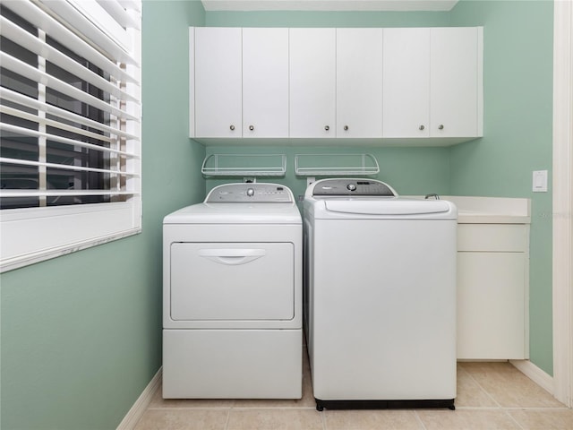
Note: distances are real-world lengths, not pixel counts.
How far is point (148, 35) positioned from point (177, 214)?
0.84 m

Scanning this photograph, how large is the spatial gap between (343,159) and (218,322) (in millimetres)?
1599

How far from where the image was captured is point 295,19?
235cm

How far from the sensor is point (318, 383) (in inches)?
54.7

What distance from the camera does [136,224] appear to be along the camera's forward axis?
1.30m

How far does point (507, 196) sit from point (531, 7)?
40.0 inches

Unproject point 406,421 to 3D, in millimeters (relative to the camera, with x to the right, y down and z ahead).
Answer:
(539, 931, 1348)

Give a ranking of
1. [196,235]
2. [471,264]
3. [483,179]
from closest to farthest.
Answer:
[196,235] < [471,264] < [483,179]

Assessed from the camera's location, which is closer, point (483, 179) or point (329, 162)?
point (483, 179)

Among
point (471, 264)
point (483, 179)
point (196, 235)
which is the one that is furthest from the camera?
point (483, 179)

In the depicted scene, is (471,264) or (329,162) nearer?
(471,264)

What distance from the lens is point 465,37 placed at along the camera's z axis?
2016mm

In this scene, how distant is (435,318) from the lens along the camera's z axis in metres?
1.39

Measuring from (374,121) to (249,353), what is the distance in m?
1.64

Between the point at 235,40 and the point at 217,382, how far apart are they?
2.06m

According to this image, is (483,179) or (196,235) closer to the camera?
(196,235)

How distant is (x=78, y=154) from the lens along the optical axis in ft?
3.63

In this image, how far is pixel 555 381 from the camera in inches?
58.3

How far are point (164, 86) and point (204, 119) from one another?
462 mm

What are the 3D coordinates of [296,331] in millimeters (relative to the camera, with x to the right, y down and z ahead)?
(48, 545, 1405)

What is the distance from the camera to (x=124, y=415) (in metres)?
1.25

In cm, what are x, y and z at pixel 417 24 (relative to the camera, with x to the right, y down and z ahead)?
(104, -151, 238)

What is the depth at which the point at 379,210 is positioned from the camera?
53.8 inches
